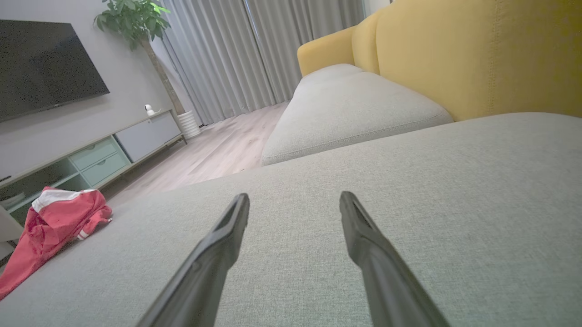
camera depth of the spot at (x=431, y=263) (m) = 0.18
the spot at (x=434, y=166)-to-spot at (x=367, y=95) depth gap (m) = 0.50
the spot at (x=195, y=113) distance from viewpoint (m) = 4.08
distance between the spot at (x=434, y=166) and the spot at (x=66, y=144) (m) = 2.84
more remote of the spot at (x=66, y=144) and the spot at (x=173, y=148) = spot at (x=173, y=148)
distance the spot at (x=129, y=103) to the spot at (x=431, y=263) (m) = 3.46
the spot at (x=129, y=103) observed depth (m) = 2.72
